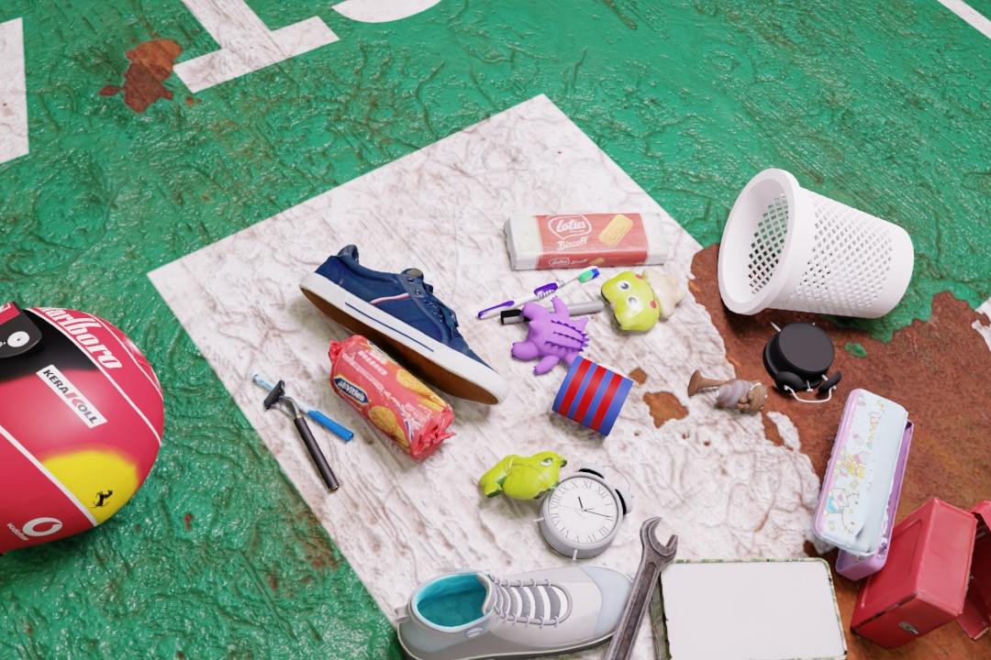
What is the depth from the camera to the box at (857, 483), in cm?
100.5
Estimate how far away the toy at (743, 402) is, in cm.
107.9
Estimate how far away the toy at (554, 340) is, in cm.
107.0
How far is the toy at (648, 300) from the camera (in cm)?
113.6
